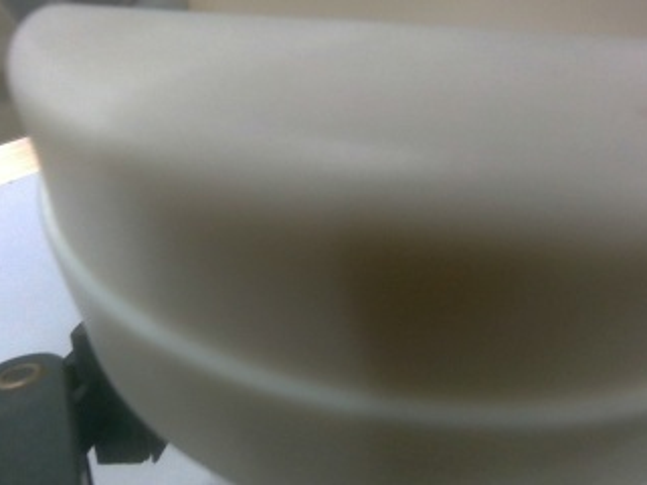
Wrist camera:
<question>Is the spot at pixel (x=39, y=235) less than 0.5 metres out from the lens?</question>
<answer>yes</answer>
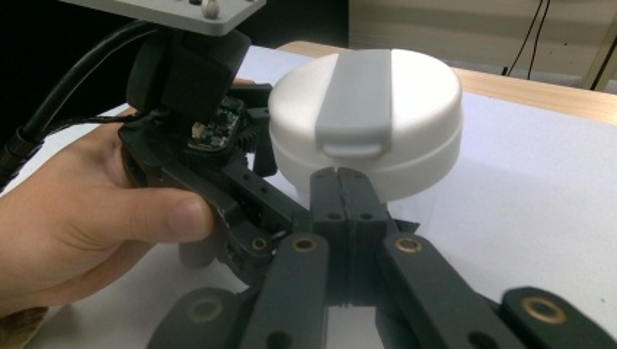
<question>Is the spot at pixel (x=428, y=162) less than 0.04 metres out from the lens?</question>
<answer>no</answer>
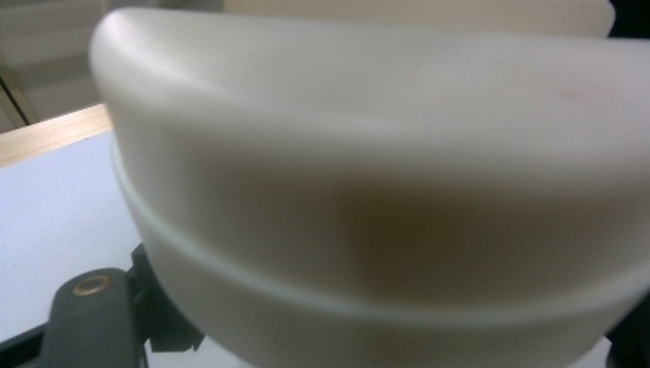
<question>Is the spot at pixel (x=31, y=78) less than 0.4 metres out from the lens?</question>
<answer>no</answer>
